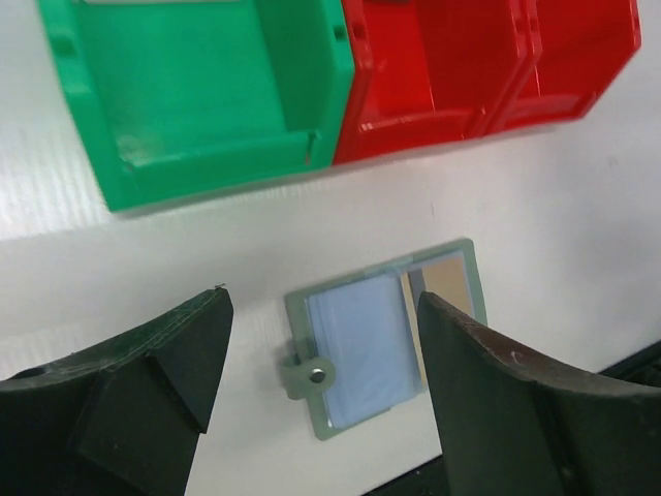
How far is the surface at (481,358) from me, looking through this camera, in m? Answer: About 0.08 m.
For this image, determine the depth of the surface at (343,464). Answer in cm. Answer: About 28 cm.
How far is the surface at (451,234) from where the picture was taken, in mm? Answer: About 317 mm.
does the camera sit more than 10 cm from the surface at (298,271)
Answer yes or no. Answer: Yes.
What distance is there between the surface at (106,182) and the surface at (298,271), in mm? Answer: About 124 mm.
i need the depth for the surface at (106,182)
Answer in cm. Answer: About 18 cm.
